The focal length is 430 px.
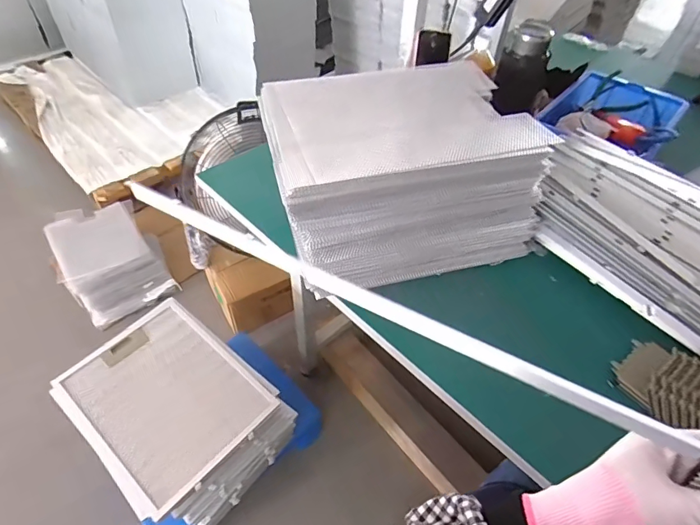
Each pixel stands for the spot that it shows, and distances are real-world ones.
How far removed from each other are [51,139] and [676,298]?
6.940 feet

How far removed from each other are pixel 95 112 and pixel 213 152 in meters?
1.141

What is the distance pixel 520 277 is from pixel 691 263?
206 millimetres

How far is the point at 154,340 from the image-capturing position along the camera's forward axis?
33.99 inches

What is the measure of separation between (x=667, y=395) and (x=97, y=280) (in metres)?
1.429

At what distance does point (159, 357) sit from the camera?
0.842 metres

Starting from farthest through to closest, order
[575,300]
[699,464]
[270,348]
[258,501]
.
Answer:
[270,348]
[258,501]
[575,300]
[699,464]

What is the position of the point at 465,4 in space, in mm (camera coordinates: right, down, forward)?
(329, -733, 1221)

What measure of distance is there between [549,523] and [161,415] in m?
0.678

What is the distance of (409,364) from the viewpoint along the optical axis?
56.3 centimetres

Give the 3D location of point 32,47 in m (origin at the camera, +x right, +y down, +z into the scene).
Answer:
(-1.637, -1.107, 2.217)

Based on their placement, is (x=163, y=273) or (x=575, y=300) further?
(x=163, y=273)

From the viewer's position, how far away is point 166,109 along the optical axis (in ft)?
6.347

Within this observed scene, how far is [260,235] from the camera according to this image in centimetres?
70.7

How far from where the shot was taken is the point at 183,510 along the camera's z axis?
0.780 metres

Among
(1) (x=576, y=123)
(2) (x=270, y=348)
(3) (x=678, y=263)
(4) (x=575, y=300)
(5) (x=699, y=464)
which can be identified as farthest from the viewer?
(2) (x=270, y=348)

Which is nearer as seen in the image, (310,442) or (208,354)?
(208,354)

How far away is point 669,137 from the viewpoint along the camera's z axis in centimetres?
72.8

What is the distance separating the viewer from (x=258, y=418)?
0.779 m

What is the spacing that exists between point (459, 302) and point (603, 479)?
0.379 metres

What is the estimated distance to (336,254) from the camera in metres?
0.573

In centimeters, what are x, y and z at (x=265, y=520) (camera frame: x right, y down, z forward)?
(-21.6, 66.1, 110.0)

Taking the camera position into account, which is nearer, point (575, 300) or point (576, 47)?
point (575, 300)
